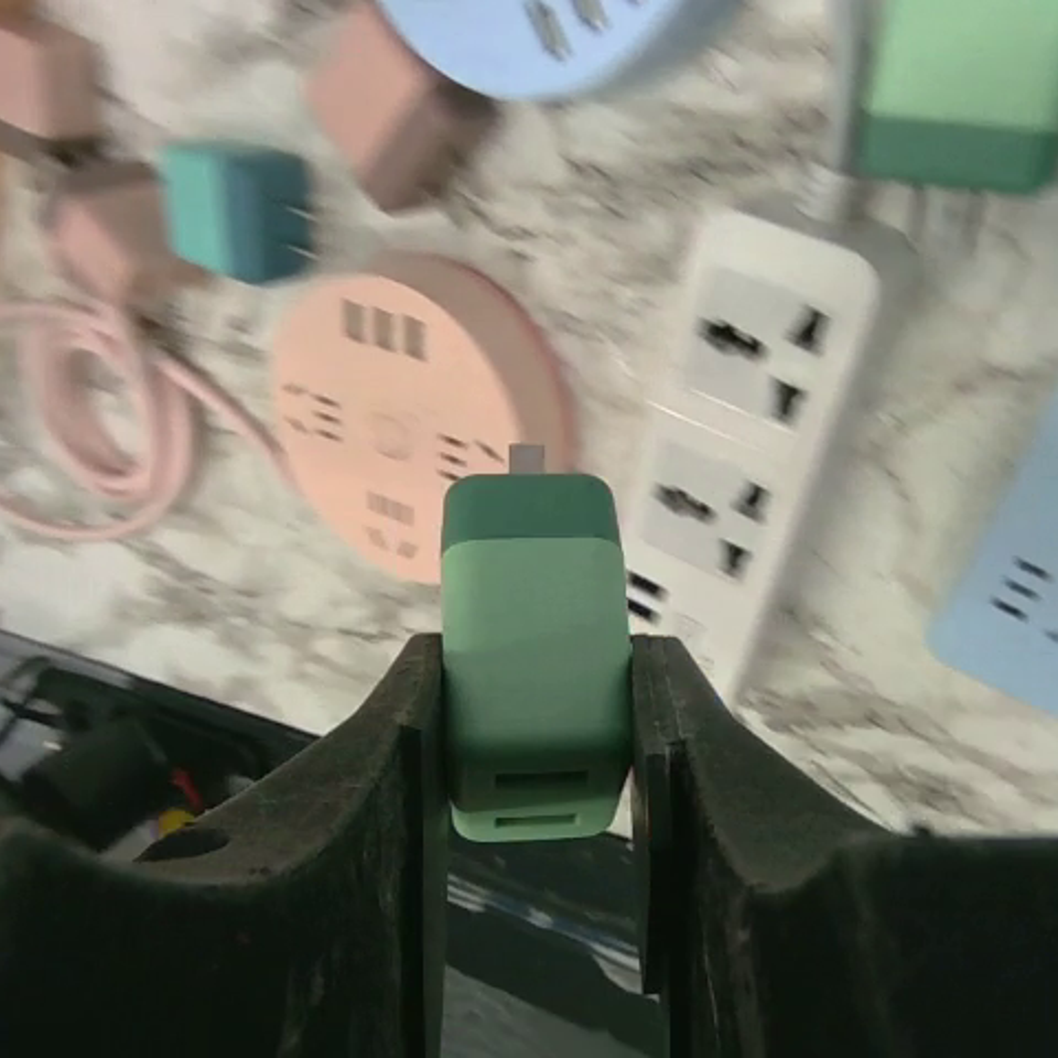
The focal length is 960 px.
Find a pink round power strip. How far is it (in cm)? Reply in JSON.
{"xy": [417, 384], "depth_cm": 29.9}
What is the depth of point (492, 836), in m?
0.133
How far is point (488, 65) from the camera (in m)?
0.242
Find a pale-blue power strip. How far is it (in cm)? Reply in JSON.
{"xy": [1041, 629], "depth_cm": 23.4}
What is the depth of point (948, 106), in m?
0.197
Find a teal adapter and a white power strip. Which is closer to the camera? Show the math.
Teal adapter: pixel (534, 618), depth ≈ 13.0 cm
White power strip: pixel (787, 309), depth ≈ 22.9 cm
Compare the depths: 13.0 < 22.9
Closer to the camera: teal adapter
